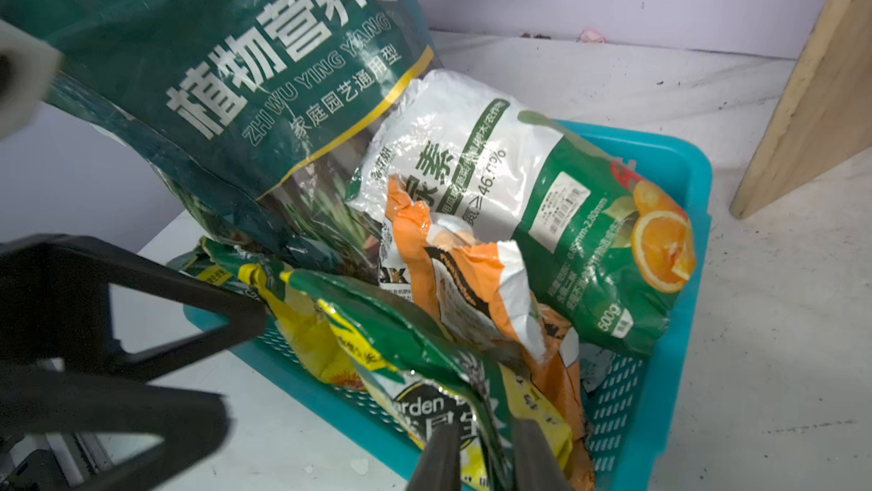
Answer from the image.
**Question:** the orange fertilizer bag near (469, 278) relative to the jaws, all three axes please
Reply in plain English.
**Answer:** Shift 0.6 cm to the left, 1.1 cm up and 5.5 cm forward.

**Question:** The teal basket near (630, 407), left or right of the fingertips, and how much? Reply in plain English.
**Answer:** I'd say 7.8 cm to the right.

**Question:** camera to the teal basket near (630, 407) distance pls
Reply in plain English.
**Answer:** It's about 19.3 cm away.

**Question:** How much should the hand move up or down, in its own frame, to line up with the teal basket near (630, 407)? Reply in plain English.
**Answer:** The gripper's vertical error to the teal basket near (630, 407), expressed in its own frame, is 7.5 cm down.

